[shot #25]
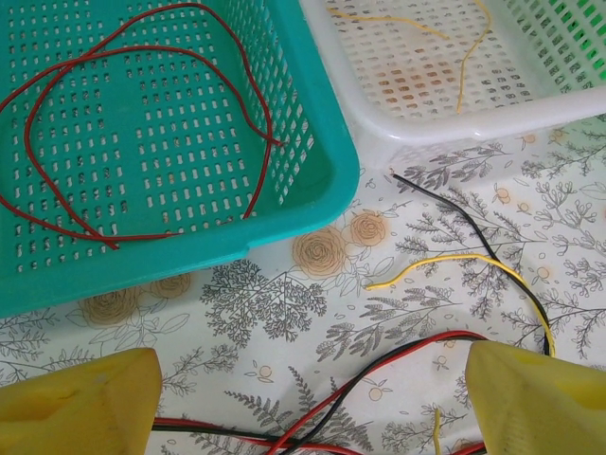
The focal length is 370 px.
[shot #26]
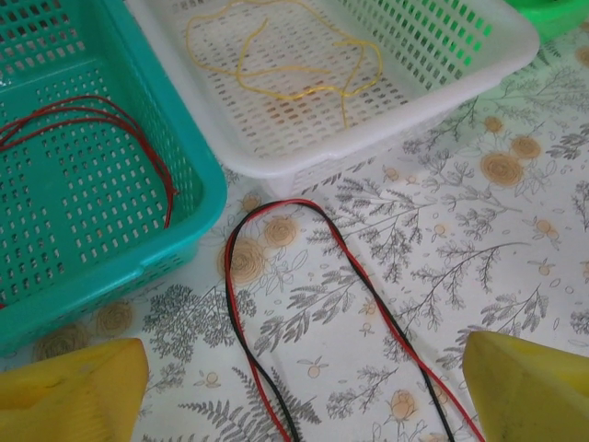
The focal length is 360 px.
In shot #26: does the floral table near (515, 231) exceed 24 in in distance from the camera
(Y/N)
N

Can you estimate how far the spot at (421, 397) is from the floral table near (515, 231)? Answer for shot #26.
Straight line: 6.6 in.

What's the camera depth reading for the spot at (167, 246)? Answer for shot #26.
Maybe 7.5 in.

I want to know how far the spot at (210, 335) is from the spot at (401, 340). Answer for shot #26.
Straight line: 5.6 in.

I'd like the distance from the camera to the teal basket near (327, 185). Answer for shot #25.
6.9 in.

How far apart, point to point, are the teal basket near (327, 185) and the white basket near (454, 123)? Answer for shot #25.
They're about 3.1 in apart.

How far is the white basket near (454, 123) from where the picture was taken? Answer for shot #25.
Somewhere near 7.5 in.

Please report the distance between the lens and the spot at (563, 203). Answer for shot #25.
About 12.0 in from the camera.

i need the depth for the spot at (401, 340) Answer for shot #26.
I'd say 10.5 in.

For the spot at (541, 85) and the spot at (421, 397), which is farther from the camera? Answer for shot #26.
The spot at (541, 85) is deeper.

